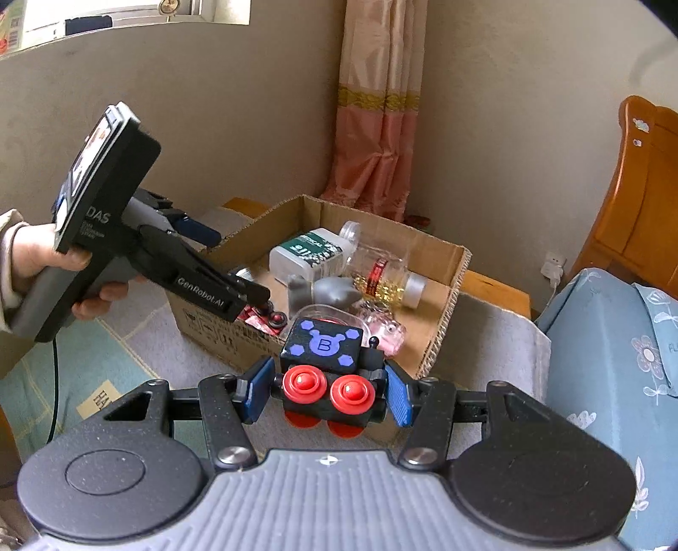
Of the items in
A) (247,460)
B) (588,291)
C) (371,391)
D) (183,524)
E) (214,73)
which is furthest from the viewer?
(588,291)

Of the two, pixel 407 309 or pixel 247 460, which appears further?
pixel 407 309

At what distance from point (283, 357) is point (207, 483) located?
0.08 m

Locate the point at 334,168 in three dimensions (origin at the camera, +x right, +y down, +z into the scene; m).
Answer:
(0.020, -0.389, 0.958)

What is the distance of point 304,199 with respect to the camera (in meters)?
0.44

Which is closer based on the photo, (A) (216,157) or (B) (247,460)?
(B) (247,460)

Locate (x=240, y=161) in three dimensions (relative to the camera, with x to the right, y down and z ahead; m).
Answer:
(-0.189, -0.281, 0.628)

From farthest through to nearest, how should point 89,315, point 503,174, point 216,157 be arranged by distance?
point 503,174 → point 216,157 → point 89,315

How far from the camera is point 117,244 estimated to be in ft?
0.49

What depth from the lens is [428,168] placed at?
1068mm

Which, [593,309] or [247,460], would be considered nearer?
[247,460]

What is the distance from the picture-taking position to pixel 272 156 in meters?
0.71

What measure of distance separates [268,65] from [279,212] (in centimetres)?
41.3

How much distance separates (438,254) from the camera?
1.269 ft

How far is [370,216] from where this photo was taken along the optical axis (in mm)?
407

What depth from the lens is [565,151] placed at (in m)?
0.76

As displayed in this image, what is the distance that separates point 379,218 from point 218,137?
37.3 cm

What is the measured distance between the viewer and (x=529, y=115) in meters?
0.77

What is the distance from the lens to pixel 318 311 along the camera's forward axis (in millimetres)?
289

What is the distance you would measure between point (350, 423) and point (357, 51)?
0.86 m

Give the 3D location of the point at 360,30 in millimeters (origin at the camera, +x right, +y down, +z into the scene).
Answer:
(83, -664, 601)

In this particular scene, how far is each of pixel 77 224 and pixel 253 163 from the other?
0.61 m

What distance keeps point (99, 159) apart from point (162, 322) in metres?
0.26
